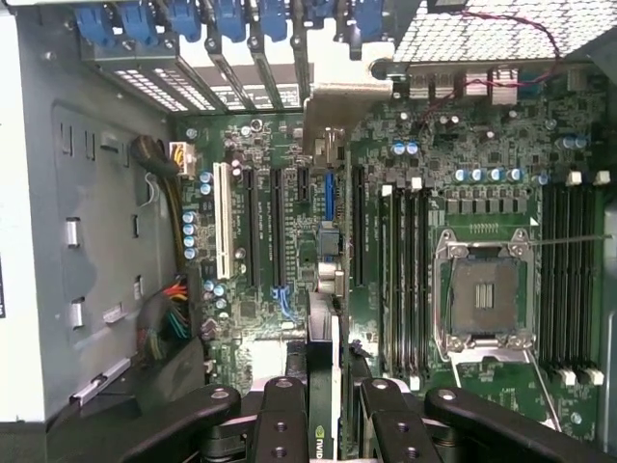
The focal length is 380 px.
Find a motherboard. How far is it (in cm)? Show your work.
Position in the image: (472, 203)
Edges: (202, 284), (601, 255)
Size in pixels = sqrt((601 - 202)^2 + (284 - 255)^2) = 400 px
Real size: about 30.4 cm
Depth = focal length * real size / size in pixels = 380 * 30.4 / 400 = 28.9 cm
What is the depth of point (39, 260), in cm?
15.3
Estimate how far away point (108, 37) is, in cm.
17.1
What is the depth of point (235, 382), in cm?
29.9
